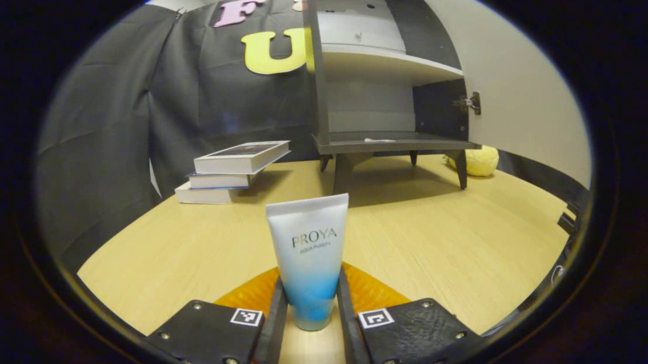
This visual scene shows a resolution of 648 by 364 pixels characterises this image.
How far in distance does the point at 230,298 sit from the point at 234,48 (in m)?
0.975

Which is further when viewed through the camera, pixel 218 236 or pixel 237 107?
pixel 237 107

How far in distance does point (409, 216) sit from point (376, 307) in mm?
282

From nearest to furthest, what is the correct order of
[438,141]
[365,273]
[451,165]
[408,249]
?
[365,273]
[408,249]
[438,141]
[451,165]

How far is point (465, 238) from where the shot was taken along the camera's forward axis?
9.10 inches

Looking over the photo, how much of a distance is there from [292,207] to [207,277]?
21.4 cm

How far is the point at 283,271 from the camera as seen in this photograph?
0.307ft

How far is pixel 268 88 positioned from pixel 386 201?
0.659 meters

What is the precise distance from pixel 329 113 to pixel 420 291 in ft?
1.777

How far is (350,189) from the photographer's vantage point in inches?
18.02

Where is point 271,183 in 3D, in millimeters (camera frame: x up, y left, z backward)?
(-6, 157, -539)

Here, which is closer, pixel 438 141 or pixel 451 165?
pixel 438 141

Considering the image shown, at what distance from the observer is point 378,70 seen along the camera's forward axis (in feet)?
1.206

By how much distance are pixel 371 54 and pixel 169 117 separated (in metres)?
0.886

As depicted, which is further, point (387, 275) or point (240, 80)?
point (240, 80)

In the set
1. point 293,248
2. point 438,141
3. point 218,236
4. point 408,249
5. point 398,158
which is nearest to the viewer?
point 293,248

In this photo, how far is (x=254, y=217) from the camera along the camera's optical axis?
1.167ft

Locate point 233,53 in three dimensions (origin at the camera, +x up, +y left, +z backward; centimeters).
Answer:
(66.1, 39.8, -57.4)

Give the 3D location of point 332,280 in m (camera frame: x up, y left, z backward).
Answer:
(-0.071, -0.006, -0.103)

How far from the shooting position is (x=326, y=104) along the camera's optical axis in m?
0.288

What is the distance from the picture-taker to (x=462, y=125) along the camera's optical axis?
353mm

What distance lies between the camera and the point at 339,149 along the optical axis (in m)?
0.307

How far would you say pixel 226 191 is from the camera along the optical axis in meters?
0.402
